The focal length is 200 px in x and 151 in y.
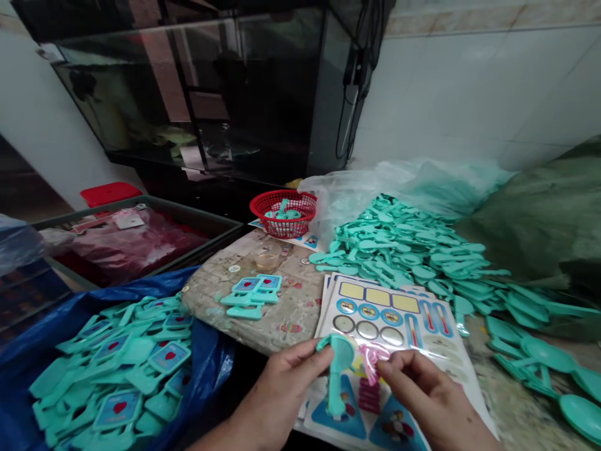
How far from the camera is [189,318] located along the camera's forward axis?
0.406 metres

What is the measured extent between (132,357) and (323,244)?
0.471m

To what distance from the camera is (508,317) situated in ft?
1.200

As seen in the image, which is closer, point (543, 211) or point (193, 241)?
point (543, 211)

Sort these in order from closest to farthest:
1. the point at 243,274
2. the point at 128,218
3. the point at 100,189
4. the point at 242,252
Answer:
the point at 243,274 < the point at 242,252 < the point at 128,218 < the point at 100,189

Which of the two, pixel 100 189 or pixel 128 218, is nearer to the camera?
pixel 128 218

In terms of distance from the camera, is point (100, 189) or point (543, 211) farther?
point (100, 189)

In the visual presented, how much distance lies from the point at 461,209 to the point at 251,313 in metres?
0.733

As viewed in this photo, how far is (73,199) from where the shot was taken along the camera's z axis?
142.9cm

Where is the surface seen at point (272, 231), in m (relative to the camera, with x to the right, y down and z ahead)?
(-0.081, 0.024, 0.565)

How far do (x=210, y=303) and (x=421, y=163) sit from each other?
63.3cm

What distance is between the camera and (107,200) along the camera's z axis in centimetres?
139.6

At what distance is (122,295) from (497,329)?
77.8 cm

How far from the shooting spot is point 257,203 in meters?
0.520

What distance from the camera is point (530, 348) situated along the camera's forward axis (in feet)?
1.000

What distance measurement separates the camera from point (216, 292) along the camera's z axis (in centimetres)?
38.3

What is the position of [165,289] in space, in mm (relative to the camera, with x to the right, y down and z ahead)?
(-346, 218, 494)

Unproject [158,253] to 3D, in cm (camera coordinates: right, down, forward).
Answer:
(-59.0, 15.4, 80.8)

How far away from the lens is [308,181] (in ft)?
1.662

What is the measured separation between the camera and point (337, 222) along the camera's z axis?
0.479 m

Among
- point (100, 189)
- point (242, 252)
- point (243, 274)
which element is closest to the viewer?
point (243, 274)

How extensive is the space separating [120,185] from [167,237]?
1222mm

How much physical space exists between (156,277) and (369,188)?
0.595 m
